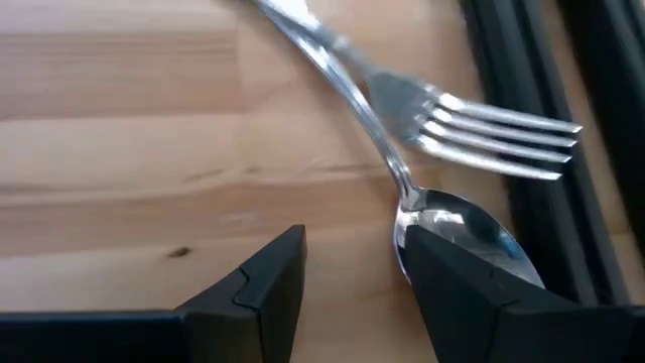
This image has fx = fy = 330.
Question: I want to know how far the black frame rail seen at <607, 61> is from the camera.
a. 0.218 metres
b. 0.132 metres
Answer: b

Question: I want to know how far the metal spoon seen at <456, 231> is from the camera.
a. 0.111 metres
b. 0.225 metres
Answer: a

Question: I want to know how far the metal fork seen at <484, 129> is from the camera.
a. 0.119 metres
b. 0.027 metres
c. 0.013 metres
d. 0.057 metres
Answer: a

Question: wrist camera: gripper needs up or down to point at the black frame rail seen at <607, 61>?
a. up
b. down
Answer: a

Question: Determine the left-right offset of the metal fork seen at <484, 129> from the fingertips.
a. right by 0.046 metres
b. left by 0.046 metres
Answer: a

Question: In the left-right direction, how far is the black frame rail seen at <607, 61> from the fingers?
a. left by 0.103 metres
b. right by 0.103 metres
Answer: b

